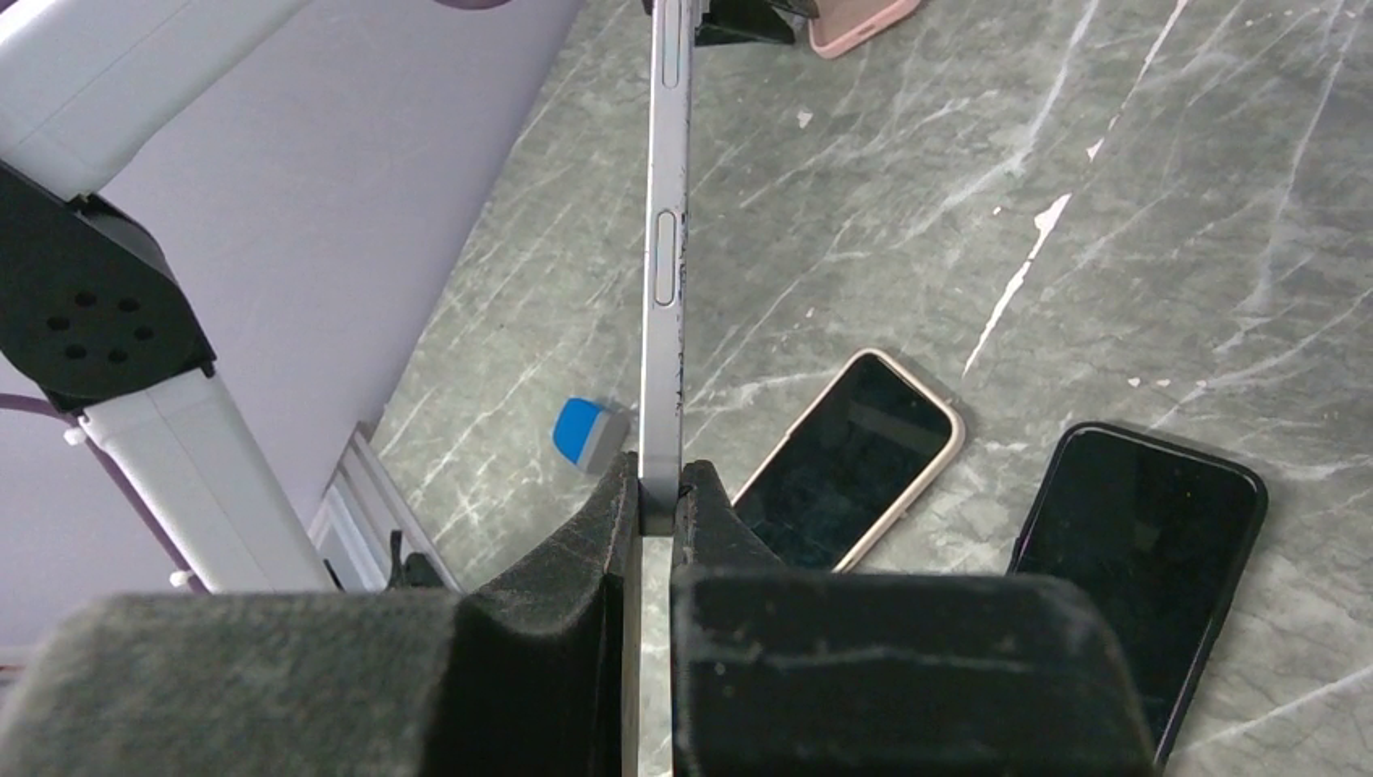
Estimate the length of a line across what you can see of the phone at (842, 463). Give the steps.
Real span: about 7.7 cm
Opposite edges: (795, 422), (900, 513)
Span in the image = sqrt((900 - 795)^2 + (513 - 422)^2) = 139 px
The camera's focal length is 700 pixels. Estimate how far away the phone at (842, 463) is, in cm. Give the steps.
Depth = focal length * real span / span in the image = 700 * 7.7 / 139 = 38.8 cm
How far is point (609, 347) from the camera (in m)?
0.523
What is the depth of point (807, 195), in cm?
44.1
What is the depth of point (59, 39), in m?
0.258
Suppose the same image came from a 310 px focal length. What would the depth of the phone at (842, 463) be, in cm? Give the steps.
Depth = focal length * real span / span in the image = 310 * 7.7 / 139 = 17.2 cm
